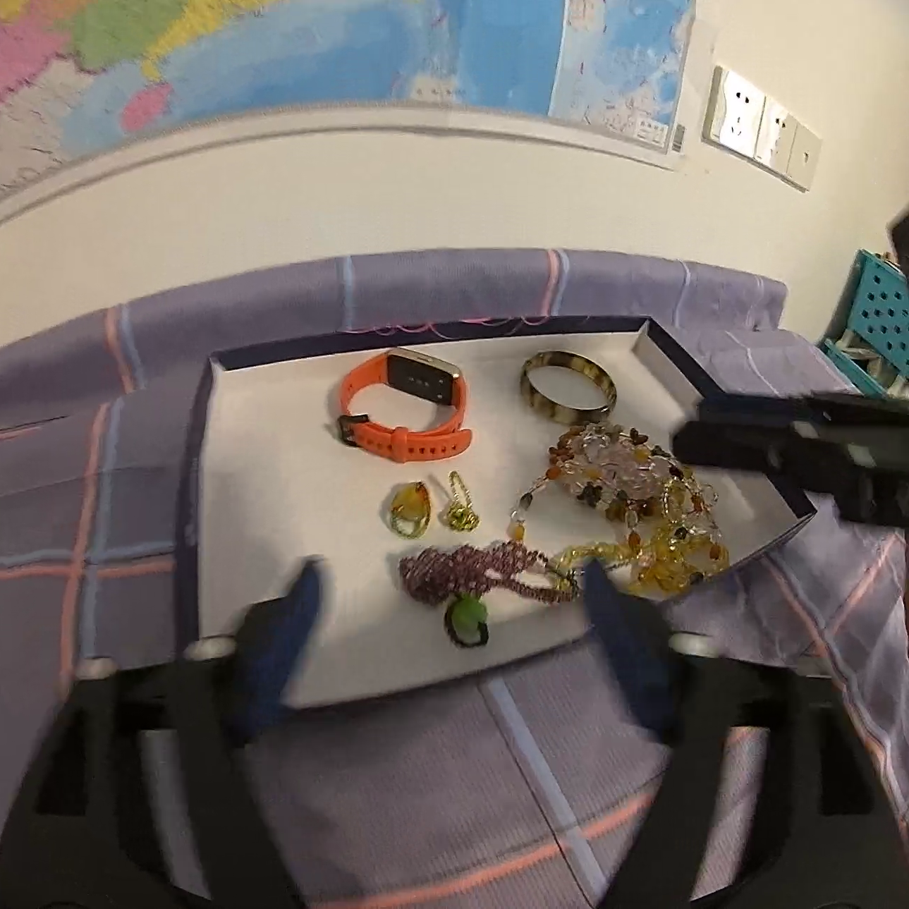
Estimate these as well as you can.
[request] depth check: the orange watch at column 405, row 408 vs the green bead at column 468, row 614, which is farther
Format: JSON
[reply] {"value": "orange watch"}
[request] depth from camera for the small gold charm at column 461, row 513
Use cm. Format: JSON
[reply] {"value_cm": 19}
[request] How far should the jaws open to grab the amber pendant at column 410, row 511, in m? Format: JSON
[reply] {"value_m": 0.02}
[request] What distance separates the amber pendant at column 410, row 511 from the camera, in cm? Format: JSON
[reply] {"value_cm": 18}
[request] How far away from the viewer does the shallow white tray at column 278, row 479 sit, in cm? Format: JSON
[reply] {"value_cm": 19}
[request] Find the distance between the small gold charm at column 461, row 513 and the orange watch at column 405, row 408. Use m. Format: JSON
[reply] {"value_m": 0.07}
